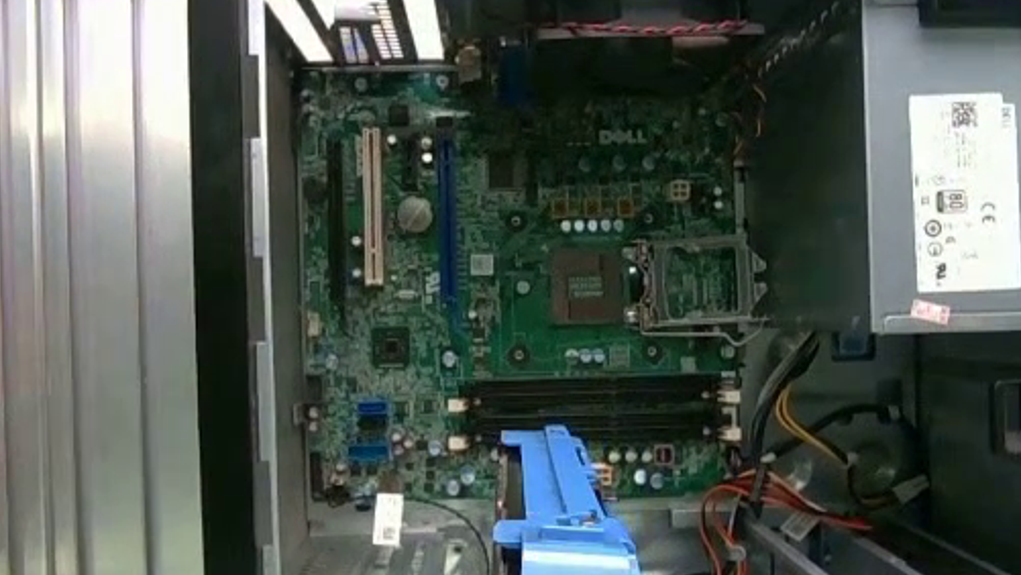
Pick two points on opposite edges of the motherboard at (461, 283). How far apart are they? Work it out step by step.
Actual size: about 24.5 cm
Edges: (304, 286), (752, 280)
Apparent size = sqrt((752 - 304)^2 + (286 - 280)^2) = 448 px
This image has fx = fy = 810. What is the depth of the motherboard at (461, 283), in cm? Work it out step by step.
Distance from the camera = focal length * actual size / apparent size = 810 * 24.5 / 448 = 44.3 cm
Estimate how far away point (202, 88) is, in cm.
29.3
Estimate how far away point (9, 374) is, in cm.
46.7
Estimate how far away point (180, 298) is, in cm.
46.9
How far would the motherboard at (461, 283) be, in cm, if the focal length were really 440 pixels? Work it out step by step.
Distance from the camera = focal length * actual size / apparent size = 440 * 24.5 / 448 = 24.1 cm
